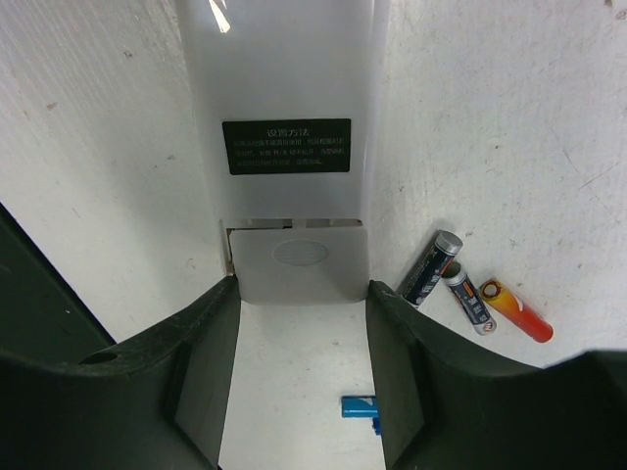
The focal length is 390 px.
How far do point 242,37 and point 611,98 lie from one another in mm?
117

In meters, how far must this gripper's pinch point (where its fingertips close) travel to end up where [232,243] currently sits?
0.034

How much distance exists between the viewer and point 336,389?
21.5 centimetres

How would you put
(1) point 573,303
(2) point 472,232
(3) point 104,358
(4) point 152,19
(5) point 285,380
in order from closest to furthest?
(3) point 104,358 < (4) point 152,19 < (2) point 472,232 < (1) point 573,303 < (5) point 285,380

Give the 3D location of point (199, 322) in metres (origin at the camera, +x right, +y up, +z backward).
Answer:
(-0.027, -0.021, -0.093)

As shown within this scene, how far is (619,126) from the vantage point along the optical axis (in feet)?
0.421

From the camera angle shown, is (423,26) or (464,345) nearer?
(464,345)

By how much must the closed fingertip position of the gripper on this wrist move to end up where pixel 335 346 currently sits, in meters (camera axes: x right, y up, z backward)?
(0.015, -0.038, -0.044)

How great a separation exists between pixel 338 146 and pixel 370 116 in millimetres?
12

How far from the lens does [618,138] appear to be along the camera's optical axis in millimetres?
131

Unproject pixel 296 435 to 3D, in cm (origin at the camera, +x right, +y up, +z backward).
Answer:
(-1.0, -12.9, -24.5)

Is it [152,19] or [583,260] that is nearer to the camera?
[152,19]

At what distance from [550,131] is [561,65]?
0.84 inches

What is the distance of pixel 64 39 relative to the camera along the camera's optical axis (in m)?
0.113

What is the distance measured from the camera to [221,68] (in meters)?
0.100

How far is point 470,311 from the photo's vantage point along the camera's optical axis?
166 millimetres

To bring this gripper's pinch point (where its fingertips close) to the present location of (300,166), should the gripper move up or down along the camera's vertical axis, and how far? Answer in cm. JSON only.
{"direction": "up", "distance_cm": 3.9}

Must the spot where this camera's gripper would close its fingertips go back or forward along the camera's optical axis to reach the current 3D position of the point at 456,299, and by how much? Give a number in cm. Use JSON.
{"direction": "forward", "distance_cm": 2.3}

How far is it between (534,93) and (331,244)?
0.266 feet

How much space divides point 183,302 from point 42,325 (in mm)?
74

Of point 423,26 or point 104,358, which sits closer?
point 104,358

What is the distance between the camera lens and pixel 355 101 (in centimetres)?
10.4

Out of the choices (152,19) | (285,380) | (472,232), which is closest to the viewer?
(152,19)

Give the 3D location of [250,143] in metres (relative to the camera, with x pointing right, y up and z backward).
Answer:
(-0.018, 0.026, -0.111)

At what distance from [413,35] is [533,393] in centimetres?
10.4

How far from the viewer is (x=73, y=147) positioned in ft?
0.436

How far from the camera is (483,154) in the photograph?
0.134 metres
